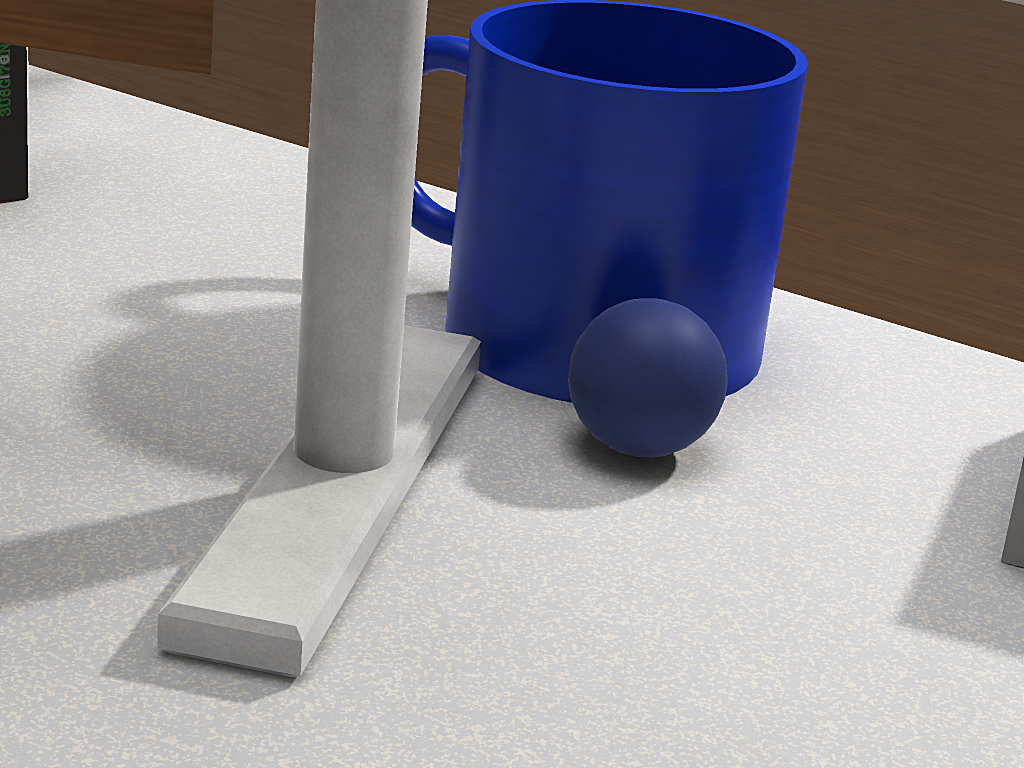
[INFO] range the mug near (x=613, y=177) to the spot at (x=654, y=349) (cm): 5.0
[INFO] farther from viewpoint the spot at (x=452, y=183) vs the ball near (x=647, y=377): spot at (x=452, y=183)
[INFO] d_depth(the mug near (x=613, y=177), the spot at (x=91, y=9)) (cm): 8.8
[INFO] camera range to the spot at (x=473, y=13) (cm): 434.2
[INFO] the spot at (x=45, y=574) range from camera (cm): 42.6
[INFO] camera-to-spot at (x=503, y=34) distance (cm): 55.6
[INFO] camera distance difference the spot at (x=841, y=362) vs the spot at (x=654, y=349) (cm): 9.1
